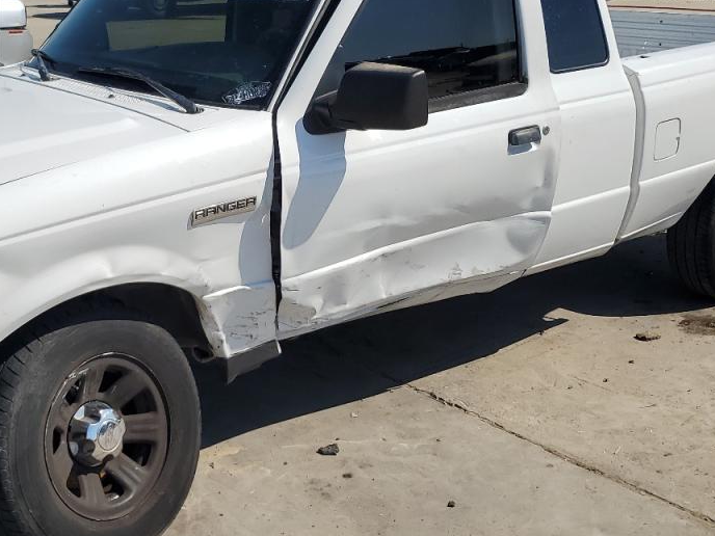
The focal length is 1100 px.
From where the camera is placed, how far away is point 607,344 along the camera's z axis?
5347 millimetres

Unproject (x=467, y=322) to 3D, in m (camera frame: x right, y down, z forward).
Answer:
(0.53, 0.26, 5.52)

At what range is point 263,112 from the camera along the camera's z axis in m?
3.53

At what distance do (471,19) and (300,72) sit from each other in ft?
2.98

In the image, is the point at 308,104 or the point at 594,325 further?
the point at 594,325

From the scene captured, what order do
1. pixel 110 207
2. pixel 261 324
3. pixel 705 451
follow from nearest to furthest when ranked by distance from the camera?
pixel 110 207 < pixel 261 324 < pixel 705 451

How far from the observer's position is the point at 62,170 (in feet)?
10.1

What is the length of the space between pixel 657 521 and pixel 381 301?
1159mm

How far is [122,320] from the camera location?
3.23 metres

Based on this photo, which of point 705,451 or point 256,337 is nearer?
point 256,337

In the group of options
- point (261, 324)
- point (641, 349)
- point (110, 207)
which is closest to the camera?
point (110, 207)

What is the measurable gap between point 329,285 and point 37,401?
3.77 feet

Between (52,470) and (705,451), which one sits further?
(705,451)

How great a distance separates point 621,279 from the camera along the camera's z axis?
6.29 meters

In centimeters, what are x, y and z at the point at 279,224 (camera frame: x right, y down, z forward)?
(-25, -14, 356)

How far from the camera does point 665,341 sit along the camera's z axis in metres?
5.40

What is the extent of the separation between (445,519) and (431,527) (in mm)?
67

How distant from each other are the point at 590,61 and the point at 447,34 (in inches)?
32.9

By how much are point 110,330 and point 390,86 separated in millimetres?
1116

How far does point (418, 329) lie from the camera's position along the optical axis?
541 centimetres

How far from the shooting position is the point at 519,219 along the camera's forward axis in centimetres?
442

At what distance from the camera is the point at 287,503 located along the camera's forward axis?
12.6ft

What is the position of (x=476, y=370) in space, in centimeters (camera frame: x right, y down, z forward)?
(52, 44, 499)
